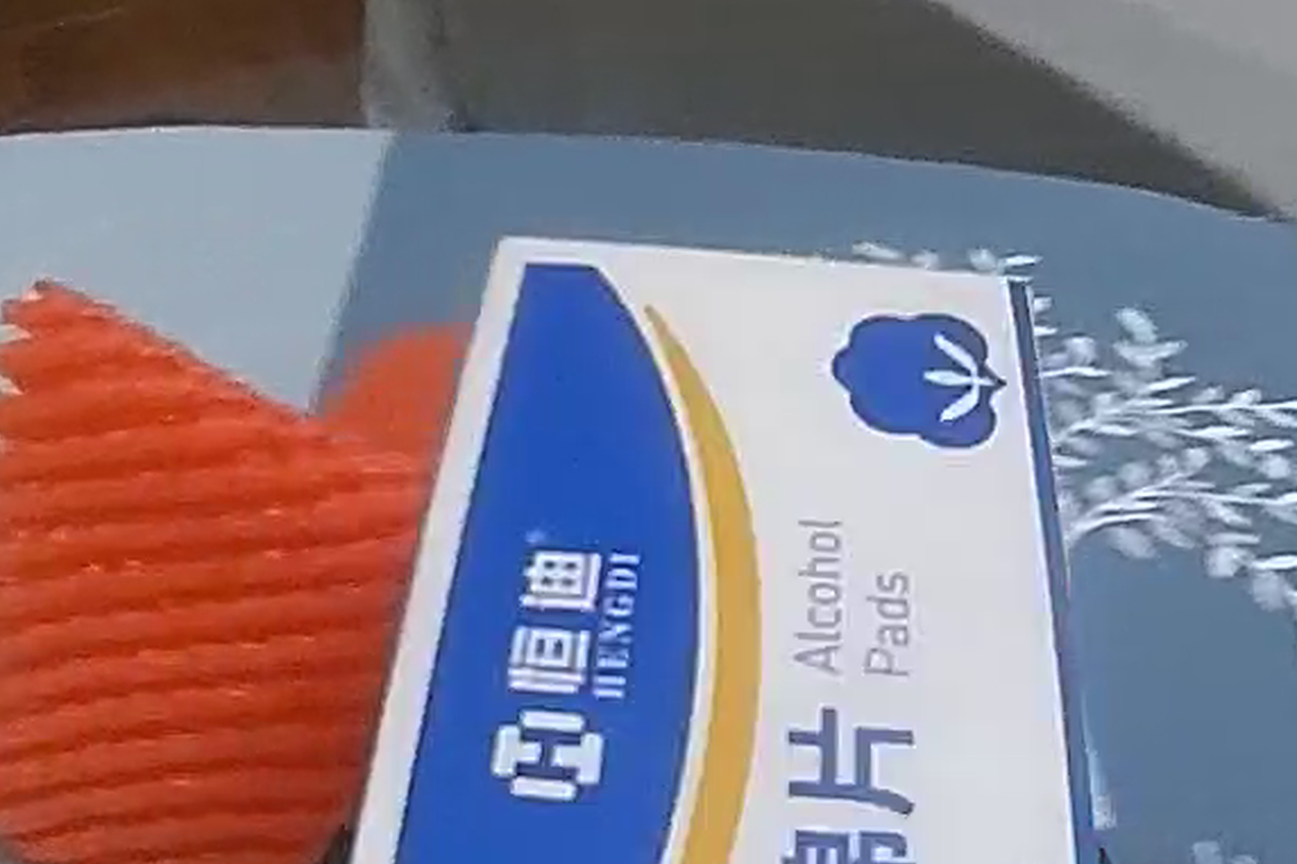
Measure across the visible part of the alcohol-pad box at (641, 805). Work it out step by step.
Physical size ≈ 5.4 cm
Opposite edges: (366, 784), (1092, 840)
Size in the image = sqrt((1092 - 366)^2 + (840 - 784)^2) = 728 px
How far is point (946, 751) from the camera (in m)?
0.10
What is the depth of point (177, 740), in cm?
21.0
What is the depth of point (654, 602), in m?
0.11
